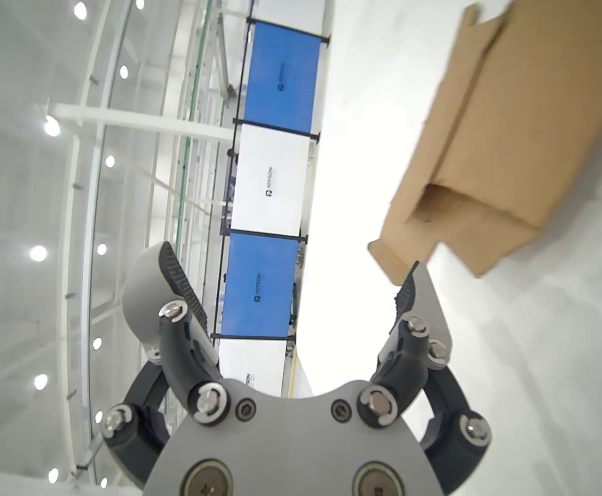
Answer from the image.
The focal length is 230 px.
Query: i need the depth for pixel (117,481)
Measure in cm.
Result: 342.7 centimeters from the camera.
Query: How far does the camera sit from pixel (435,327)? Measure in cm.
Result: Roughly 9.0 centimeters.
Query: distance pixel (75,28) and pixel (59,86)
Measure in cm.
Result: I'd say 102.6 centimeters.
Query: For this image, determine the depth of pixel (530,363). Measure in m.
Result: The depth is 0.110 meters.
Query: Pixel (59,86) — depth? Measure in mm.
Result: 3007 millimeters from the camera.
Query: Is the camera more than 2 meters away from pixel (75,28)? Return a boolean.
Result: True
